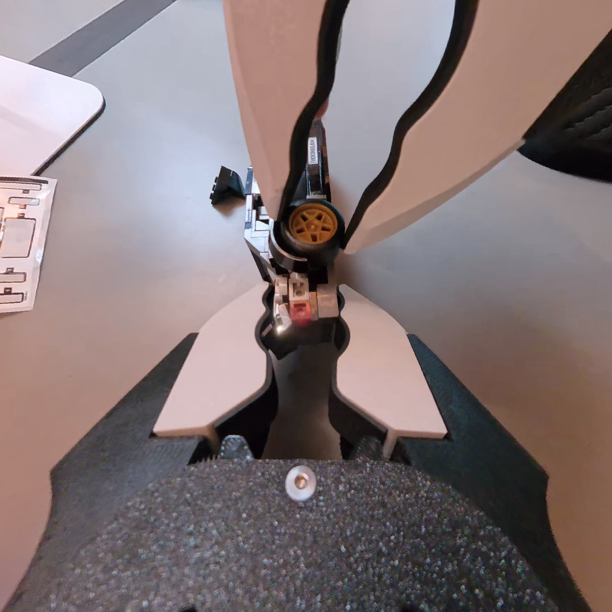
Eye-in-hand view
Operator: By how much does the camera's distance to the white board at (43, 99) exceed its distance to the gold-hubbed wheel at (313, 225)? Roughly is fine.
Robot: 0.12 meters
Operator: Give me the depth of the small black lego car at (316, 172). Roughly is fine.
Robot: 0.12 meters
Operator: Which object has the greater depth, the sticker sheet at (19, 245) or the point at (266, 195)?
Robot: the sticker sheet at (19, 245)
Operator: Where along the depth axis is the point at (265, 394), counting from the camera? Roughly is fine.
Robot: 0.07 meters
